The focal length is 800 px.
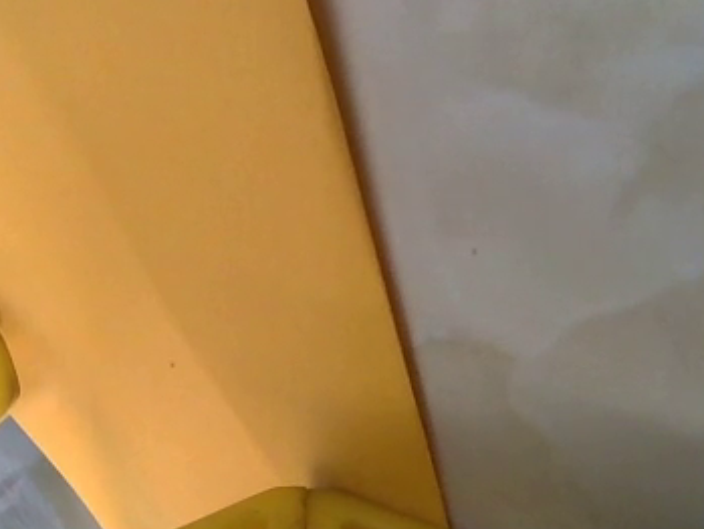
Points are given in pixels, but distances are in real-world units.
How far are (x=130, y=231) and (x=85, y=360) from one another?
1.37 inches

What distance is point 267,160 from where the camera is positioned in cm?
7.6

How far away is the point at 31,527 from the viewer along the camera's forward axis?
220 millimetres

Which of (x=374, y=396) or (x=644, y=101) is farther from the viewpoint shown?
(x=374, y=396)

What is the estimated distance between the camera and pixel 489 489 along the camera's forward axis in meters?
0.075

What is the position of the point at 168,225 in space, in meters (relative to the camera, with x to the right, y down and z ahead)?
(-0.021, -0.005, 0.091)

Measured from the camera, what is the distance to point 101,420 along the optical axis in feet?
0.428

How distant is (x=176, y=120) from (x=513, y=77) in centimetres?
3.8

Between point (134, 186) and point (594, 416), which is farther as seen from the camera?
point (134, 186)

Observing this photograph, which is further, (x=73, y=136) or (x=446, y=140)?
(x=73, y=136)

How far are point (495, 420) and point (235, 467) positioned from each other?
4.9 cm

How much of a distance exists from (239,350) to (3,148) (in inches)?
1.77

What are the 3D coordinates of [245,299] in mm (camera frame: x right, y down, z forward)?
(-12, 4, 89)

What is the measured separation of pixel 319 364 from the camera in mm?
85

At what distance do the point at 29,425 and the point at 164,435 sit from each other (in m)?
0.051

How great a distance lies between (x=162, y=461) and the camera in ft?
0.403

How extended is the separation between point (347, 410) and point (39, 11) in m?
0.055

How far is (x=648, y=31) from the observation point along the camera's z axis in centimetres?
4.9

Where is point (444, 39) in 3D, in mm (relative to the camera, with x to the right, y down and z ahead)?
(7, -17, 60)

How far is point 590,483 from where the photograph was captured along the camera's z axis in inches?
2.57

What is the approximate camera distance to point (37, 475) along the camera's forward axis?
0.194 metres
